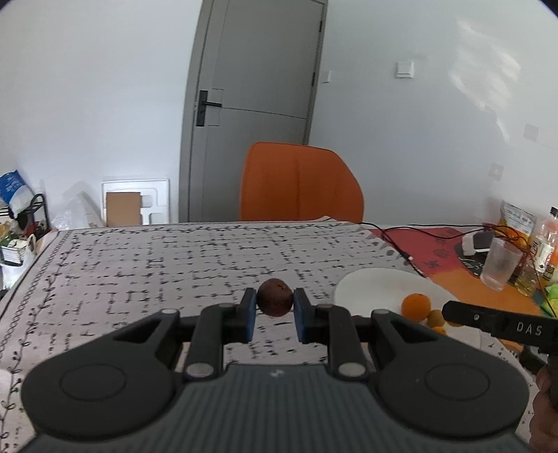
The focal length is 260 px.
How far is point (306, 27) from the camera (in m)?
1.407
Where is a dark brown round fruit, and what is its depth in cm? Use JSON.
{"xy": [274, 298], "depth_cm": 13.6}
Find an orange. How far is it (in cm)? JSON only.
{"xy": [415, 307], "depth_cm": 29.3}
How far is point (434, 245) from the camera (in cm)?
60.4
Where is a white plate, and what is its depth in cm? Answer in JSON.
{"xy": [365, 290], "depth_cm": 33.2}
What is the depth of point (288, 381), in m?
0.056
